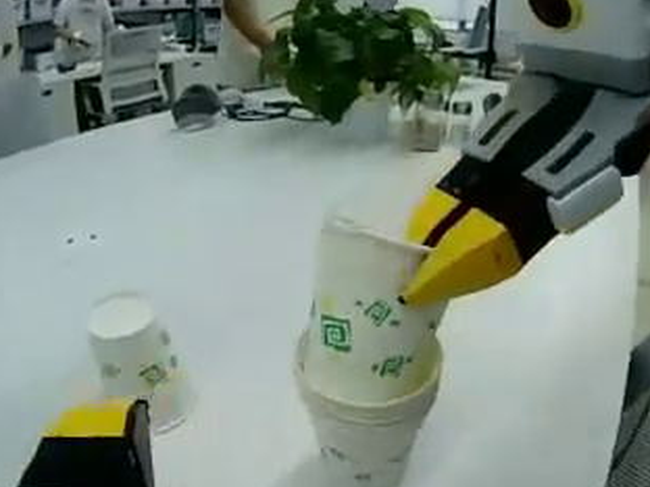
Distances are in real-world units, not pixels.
(1) What's the spatial distance between the point at (x=413, y=146) and the point at (x=313, y=26)?
Solution: 0.313 m
(2) depth from camera for the point at (x=261, y=113)
Solution: 1.115 m
(3) Is it the point at (x=278, y=113) or the point at (x=313, y=26) that's farther from the camera?
Solution: the point at (x=278, y=113)
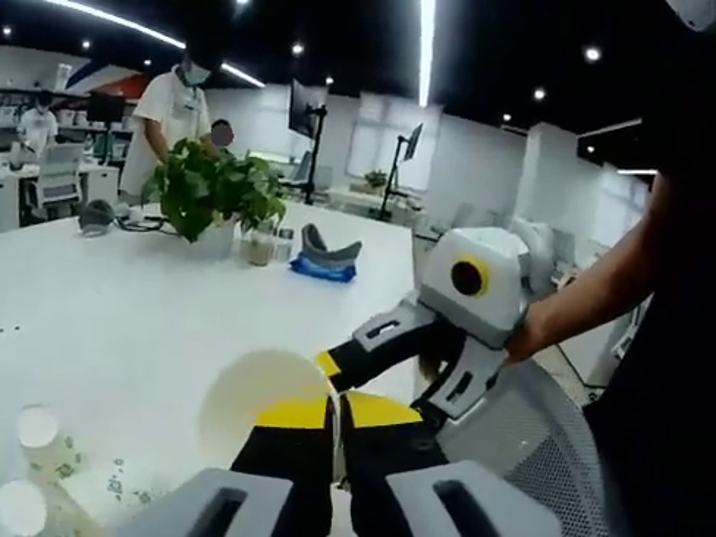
(4) What's the spatial distance between the point at (x=568, y=194) and the point at (x=320, y=254)?
Solution: 4.767 m
(5) depth from camera for the point at (x=461, y=443)
Solution: 0.309 m
(6) Is it the point at (x=379, y=112) or the point at (x=106, y=116) that's farther from the camera?
Solution: the point at (x=379, y=112)
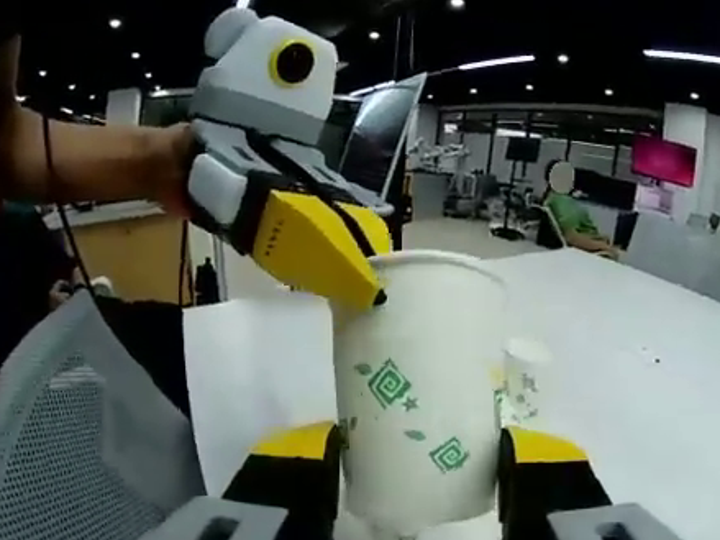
(7) What's the spatial distance between the point at (x=251, y=320) and the point at (x=292, y=422)?
Solution: 0.234 m
(8) depth from camera for the point at (x=674, y=242)
Solution: 0.764 m
(9) Is it the point at (x=422, y=391) or the point at (x=568, y=424) that's farther from the camera?
Solution: the point at (x=568, y=424)
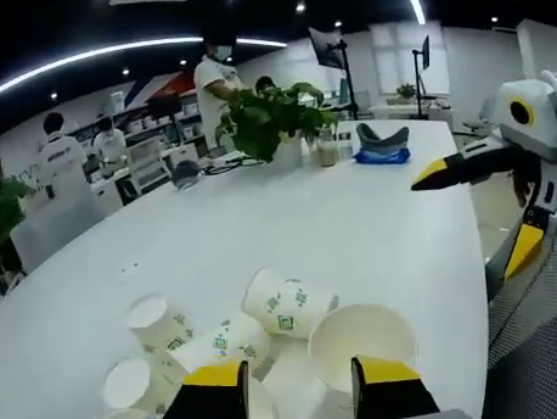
(10) What's the spatial distance between the point at (x=449, y=376) and the point at (x=125, y=195)?
Solution: 3.245 m
(11) depth from camera for the point at (x=125, y=195)
Solution: 2.699 m
(12) Is it the point at (x=219, y=333) or the point at (x=393, y=107) that's farther from the camera?
Solution: the point at (x=393, y=107)
